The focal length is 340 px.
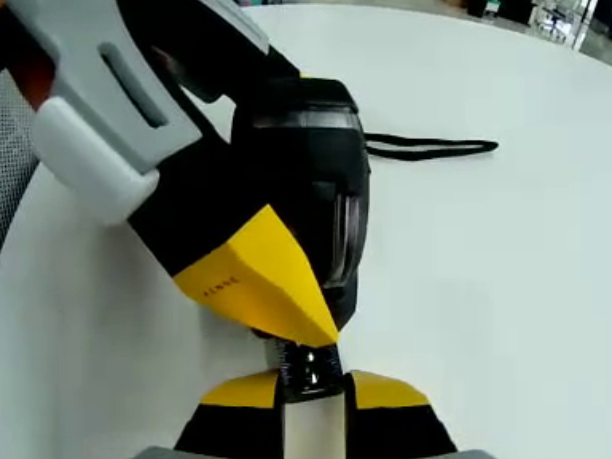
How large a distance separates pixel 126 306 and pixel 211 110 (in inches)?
6.46

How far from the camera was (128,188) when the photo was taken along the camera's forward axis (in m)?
0.06

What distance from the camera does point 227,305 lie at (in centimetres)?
8.6

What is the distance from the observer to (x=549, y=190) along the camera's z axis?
204mm

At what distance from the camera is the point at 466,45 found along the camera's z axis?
1.258 ft

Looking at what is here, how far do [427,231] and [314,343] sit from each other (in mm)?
104

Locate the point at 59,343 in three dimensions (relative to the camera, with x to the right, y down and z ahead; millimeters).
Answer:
(-119, 56, 125)

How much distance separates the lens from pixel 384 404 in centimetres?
8.3

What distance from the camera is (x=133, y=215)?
7.5 cm

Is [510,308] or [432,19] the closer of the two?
[510,308]

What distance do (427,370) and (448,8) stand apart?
13.544ft

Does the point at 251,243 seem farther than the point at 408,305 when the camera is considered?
No

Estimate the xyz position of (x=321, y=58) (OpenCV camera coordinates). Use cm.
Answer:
(1.4, -17.1, 30.6)

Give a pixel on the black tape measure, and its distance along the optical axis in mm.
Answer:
[316,193], 93 mm

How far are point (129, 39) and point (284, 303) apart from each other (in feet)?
0.27

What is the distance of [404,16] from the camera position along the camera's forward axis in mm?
439

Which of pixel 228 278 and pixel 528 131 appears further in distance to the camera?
pixel 528 131

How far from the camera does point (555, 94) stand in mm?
322
